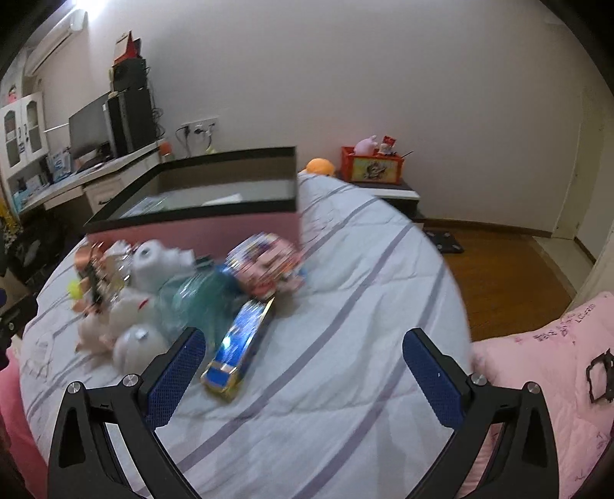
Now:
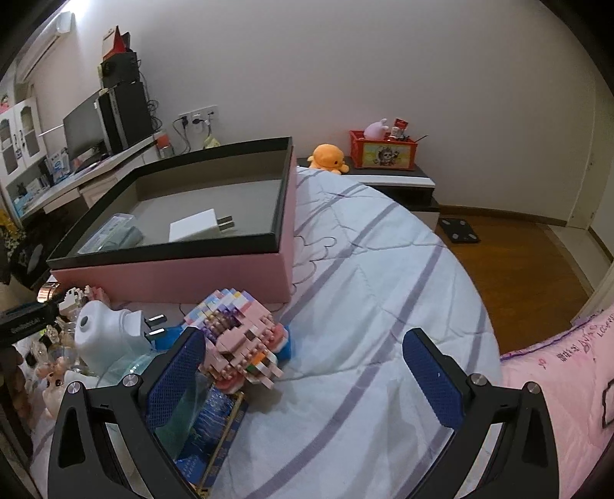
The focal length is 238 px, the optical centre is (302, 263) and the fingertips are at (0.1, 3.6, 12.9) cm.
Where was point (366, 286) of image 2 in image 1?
[355, 244]
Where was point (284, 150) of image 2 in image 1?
[290, 156]
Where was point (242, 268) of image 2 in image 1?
[265, 226]
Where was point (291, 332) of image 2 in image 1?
[305, 264]
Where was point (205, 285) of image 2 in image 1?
[239, 237]
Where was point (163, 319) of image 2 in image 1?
[208, 257]
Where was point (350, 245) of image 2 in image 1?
[344, 220]
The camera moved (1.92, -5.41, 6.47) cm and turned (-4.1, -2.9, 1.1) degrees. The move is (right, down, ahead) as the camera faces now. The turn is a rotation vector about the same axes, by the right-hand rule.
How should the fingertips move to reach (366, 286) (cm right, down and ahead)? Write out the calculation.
In image 1: (355, 244)
Lens distortion: small
With the camera's turn undone = (355, 244) rotated by (4.1, 2.9, -1.1) degrees = (368, 225)
Shift in y = 225 − 286 = -61 px
Pixels from centre = 225 − 263 = -38 px
Depth = (focal length × move down − pixels from centre × move ahead) ÷ shift = (238 × (-5.41) − (-38) × 6.47) ÷ (-61) = (-1287.58 − (-245.86)) ÷ (-61) = -1041.72 ÷ (-61) = 17.1 cm
Right of the camera ≈ 4.7 cm
Down from the camera ≈ 1.8 cm
Offset = (right, down, depth) − fingertips = (4.7, 1.8, 17.1) − (0.1, 3.6, 12.9) = (4.6, -1.8, 4.2) cm
If I closed now, would that point be between the fingertips? no
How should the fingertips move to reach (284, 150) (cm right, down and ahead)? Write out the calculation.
In image 1: (290, 156)
Lens distortion: small
With the camera's turn undone = (290, 156) rotated by (4.1, 2.9, -1.1) degrees = (300, 135)
Shift in x = 300 − 284 = 16 px
Pixels from centre = 300 − 302 = -2 px
Depth = (focal length × move right − pixels from centre × move ahead) ÷ shift = (238 × 1.92 − (-2) × 6.47) ÷ 16 = (456.96 − (-12.94)) ÷ 16 = 469.9 ÷ 16 = 29.4 cm
Right of the camera ≈ -2.4 cm
Down from the camera ≈ -15.2 cm
Offset = (right, down, depth) − fingertips = (-2.4, -15.2, 29.4) − (0.1, 3.6, 12.9) = (-2.5, -18.8, 16.5) cm
If I closed now, would that point be between the fingertips? no
